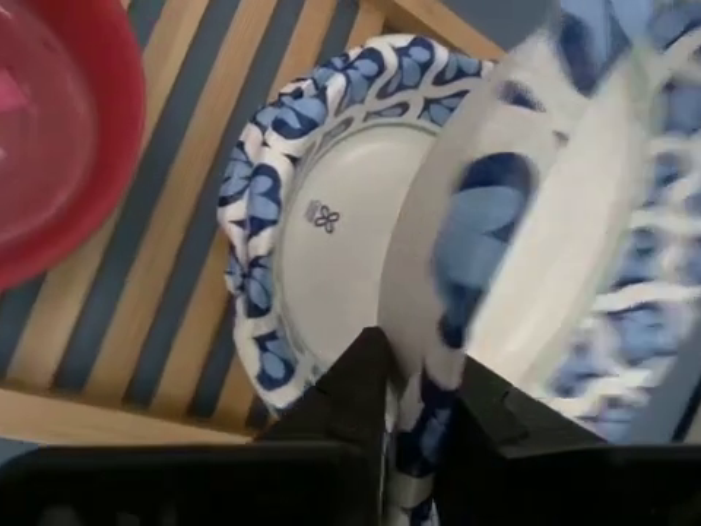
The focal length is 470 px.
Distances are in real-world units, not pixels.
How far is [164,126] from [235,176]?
6.2 centimetres

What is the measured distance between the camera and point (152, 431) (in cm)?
18.6

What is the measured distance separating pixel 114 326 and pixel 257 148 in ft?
0.308

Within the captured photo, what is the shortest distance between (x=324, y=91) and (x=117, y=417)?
14.3 centimetres

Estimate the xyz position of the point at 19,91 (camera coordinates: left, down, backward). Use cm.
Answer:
(11.0, -5.7, -15.7)

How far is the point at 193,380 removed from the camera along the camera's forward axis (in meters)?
0.200

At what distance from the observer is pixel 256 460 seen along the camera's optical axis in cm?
3.5

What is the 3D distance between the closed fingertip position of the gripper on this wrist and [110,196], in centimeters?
9.2

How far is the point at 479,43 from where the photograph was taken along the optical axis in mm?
266

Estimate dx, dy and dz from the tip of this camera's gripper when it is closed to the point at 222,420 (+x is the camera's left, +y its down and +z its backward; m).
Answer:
(0.067, 0.048, -0.097)

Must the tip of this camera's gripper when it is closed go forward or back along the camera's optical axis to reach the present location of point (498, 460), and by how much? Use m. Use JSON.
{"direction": "back", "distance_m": 0.055}

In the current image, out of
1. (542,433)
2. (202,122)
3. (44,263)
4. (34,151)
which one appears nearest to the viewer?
(542,433)

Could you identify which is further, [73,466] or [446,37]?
[446,37]

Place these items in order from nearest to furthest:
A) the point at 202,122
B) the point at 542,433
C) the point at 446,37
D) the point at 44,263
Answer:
1. the point at 542,433
2. the point at 44,263
3. the point at 202,122
4. the point at 446,37

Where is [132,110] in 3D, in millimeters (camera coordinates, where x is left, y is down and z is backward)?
(62, -43, -134)

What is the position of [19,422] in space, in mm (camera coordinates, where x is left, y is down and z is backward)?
(116, 56, -165)

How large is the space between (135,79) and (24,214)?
64 millimetres

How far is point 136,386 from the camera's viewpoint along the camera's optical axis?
190 millimetres

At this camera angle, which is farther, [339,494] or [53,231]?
[53,231]

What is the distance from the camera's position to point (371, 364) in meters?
0.083

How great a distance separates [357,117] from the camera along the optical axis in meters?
0.177

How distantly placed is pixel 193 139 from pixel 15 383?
0.114m

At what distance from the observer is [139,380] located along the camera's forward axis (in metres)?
0.191

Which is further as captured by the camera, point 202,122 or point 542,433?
point 202,122

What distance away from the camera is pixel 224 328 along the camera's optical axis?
206 mm

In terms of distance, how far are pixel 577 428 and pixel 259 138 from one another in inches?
5.02

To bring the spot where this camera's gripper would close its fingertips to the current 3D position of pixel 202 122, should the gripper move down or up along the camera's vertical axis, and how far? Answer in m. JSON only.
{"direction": "up", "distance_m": 0.080}
